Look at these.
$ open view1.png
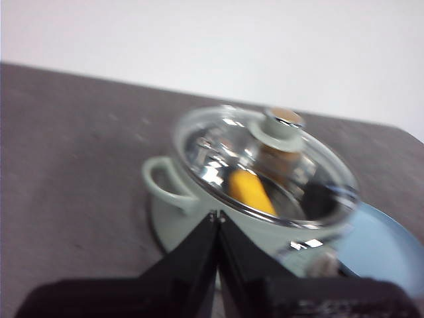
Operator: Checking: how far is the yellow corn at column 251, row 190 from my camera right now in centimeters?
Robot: Estimated at 39.4 centimeters.
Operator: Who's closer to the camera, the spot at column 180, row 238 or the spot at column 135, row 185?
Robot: Should be the spot at column 180, row 238.
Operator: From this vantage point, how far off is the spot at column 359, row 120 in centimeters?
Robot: Estimated at 104.0 centimeters.
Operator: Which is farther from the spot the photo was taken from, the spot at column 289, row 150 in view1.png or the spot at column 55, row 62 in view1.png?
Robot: the spot at column 55, row 62 in view1.png
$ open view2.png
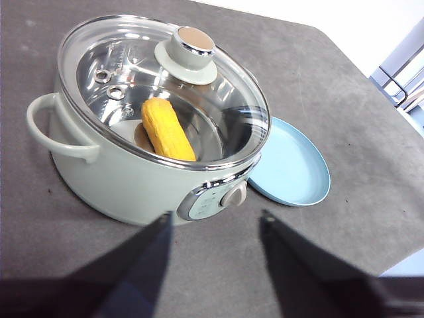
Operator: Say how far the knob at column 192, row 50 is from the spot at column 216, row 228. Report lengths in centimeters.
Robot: Around 23.0 centimeters.
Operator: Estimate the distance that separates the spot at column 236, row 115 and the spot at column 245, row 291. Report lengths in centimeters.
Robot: That's roughly 22.6 centimeters.
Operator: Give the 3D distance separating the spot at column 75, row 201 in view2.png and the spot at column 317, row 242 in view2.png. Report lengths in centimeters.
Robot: Approximately 34.5 centimeters.
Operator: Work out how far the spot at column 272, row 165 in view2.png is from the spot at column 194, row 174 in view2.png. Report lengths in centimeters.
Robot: Straight line: 27.5 centimeters.
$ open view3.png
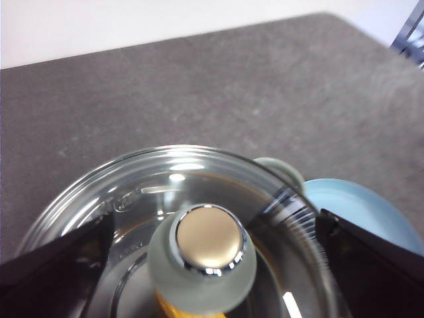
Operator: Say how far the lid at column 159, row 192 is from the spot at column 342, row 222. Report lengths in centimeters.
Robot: Best guess: 19.7 centimeters.
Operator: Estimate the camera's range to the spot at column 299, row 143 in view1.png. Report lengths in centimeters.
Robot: 33.7 centimeters from the camera.
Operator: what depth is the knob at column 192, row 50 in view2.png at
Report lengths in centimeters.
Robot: About 29.1 centimeters.
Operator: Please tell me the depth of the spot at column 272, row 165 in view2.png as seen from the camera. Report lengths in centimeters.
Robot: It's roughly 52.4 centimeters from the lens.
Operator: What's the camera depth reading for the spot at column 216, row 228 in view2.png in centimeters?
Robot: Looks like 40.5 centimeters.
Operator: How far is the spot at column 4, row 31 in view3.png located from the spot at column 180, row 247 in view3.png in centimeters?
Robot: roughly 51.0 centimeters
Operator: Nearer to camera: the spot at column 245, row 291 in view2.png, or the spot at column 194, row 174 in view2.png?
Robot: The spot at column 194, row 174 in view2.png, it seems.
